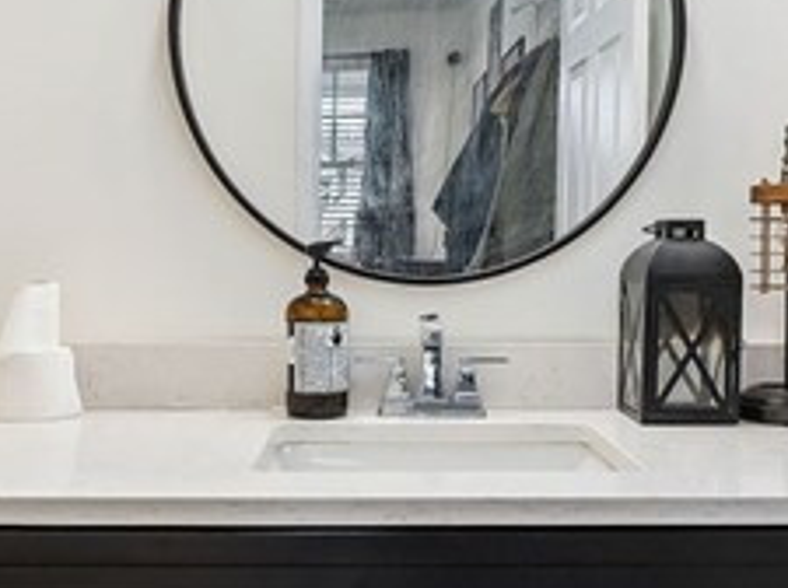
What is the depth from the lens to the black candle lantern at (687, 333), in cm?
141.6
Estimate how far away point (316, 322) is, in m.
1.47
